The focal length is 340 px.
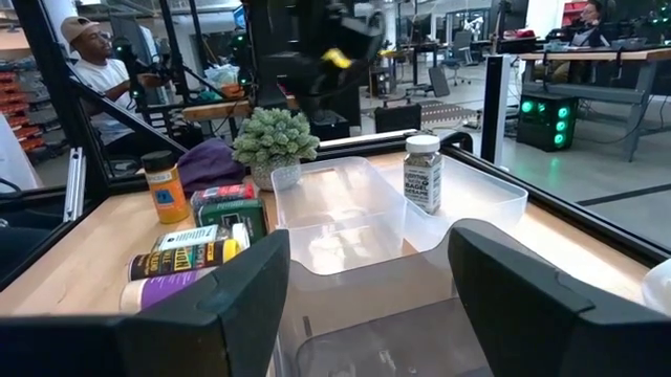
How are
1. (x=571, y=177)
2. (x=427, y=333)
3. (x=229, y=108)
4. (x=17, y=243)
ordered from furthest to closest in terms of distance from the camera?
(x=571, y=177), (x=229, y=108), (x=17, y=243), (x=427, y=333)

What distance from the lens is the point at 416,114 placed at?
2.986 meters

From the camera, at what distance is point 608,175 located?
2.345m

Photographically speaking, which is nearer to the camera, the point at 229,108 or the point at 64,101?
the point at 64,101

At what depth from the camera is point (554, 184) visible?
2283mm

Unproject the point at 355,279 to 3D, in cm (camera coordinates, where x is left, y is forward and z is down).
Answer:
(-2.1, 30.4, 8.1)

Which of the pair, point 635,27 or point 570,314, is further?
point 635,27

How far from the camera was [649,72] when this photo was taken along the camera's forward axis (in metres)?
2.521

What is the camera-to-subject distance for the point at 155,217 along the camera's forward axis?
2.024 feet

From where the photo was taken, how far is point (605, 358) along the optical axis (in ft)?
0.169

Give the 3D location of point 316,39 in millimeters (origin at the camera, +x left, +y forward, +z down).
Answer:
(21, 428, -187)

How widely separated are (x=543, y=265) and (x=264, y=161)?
1.885 ft

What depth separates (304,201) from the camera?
580 millimetres

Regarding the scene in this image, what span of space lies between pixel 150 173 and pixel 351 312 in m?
0.418

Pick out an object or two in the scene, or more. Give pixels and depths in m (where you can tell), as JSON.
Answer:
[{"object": "pale-capped jar", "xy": [421, 172], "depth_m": 0.466}, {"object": "clear tray", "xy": [346, 209]}]

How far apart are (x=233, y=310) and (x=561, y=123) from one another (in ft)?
11.369

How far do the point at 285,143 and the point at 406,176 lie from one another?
0.764 feet

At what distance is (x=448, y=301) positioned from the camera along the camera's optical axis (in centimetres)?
32.8
